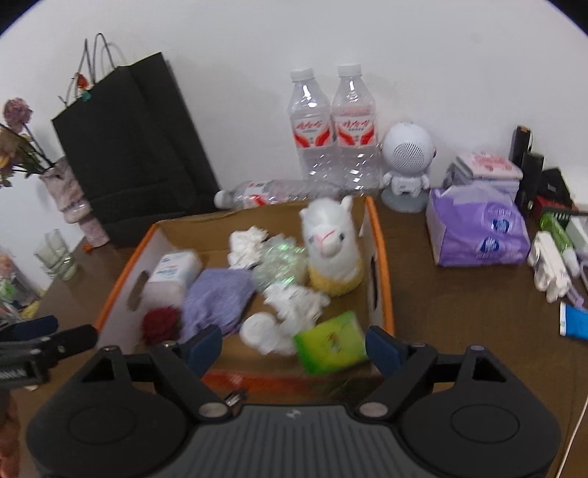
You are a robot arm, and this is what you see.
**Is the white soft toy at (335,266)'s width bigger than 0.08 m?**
nope

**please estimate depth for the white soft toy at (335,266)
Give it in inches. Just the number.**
10.2

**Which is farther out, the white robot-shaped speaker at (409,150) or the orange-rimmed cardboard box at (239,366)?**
white robot-shaped speaker

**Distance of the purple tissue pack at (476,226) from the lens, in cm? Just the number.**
27.2

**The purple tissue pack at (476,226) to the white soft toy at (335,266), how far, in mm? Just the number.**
185

